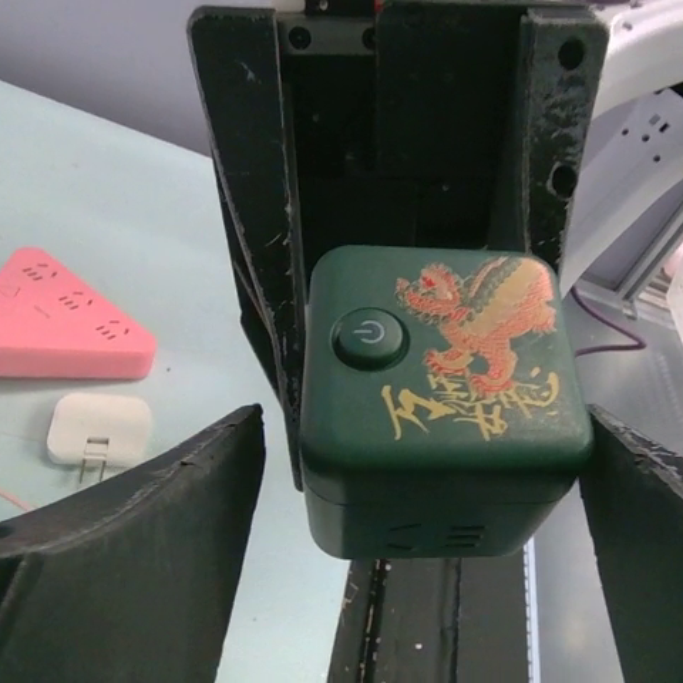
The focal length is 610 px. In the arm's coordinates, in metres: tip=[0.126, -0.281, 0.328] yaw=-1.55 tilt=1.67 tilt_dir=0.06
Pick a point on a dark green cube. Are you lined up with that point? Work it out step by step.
Dark green cube: pixel (447, 430)
Going straight down, the gripper lands at: (417, 420)
Error right in the picture ≈ -0.004 m
Error up in the picture ≈ -0.025 m
Picture right, in the arm's axes = (cos(yaw), sin(yaw)) = (cos(-1.55), sin(-1.55)) = (0.021, -1.000)
Picture up, in the arm's axes = (-sin(yaw), cos(yaw)) = (1.000, 0.021)
Move = error right × picture right + error up × picture up = -0.004 × (0.021, -1.000) + (-0.025) × (1.000, 0.021) = (-0.025, 0.003) m
New position = tip + move = (0.126, -0.281) + (-0.025, 0.003) = (0.101, -0.278) m
Distance to move = √((-0.025)² + 0.003²) = 0.025 m
Lined up (within 0.02 m)? 0.025 ≥ 0.02, so no
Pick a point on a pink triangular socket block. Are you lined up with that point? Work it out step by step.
Pink triangular socket block: pixel (40, 330)
Going straight down, the gripper lands at: (417, 420)
Error right in the picture ≈ -0.206 m
Error up in the picture ≈ 0.238 m
Picture right, in the arm's axes = (cos(yaw), sin(yaw)) = (cos(-1.55), sin(-1.55)) = (0.021, -1.000)
Picture up, in the arm's axes = (-sin(yaw), cos(yaw)) = (1.000, 0.021)
Move = error right × picture right + error up × picture up = -0.206 × (0.021, -1.000) + 0.238 × (1.000, 0.021) = (0.234, 0.211) m
New position = tip + move = (0.126, -0.281) + (0.234, 0.211) = (0.360, -0.070) m
Distance to move = √(0.234² + 0.211²) = 0.315 m
Lined up (within 0.02 m)? 0.315 ≥ 0.02, so no
